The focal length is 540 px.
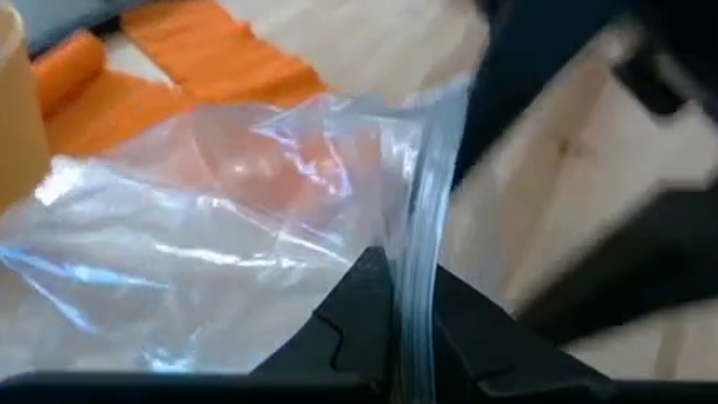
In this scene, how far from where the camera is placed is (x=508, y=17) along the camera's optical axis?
0.373 ft

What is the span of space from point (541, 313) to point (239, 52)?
1.333 feet

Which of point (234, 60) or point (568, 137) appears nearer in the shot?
point (568, 137)

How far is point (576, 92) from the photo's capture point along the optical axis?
1.519 feet

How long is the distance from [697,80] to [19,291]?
30.7 centimetres

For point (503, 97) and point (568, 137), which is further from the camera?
point (568, 137)

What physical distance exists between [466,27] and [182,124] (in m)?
0.304

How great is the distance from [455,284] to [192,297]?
0.659 ft

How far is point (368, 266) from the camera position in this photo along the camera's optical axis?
0.093 metres

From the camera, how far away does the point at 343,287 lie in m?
0.084

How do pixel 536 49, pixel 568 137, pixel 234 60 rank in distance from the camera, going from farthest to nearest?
1. pixel 234 60
2. pixel 568 137
3. pixel 536 49

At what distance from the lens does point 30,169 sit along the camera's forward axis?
28.8 cm

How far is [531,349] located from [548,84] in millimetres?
68

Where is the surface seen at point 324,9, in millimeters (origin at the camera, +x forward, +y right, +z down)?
(548, -36, -199)

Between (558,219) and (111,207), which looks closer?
(111,207)

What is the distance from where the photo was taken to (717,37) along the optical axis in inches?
4.38

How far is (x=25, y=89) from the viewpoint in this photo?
0.269m

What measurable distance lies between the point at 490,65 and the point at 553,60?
1.3 cm

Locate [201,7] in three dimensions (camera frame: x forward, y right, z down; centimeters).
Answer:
(53.1, -16.0, -19.7)

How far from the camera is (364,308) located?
0.077 m

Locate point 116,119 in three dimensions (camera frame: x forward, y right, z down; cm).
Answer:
(39.8, -18.5, -6.3)

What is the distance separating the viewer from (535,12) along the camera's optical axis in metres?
0.112

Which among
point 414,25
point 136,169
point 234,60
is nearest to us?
point 136,169
